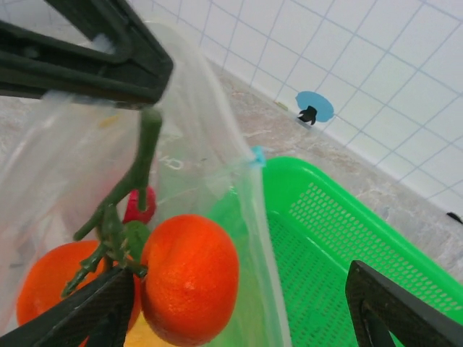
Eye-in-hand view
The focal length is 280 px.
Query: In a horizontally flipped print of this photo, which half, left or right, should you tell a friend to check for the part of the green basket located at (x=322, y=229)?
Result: Left.
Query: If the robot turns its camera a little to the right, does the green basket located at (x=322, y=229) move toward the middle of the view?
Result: Yes.
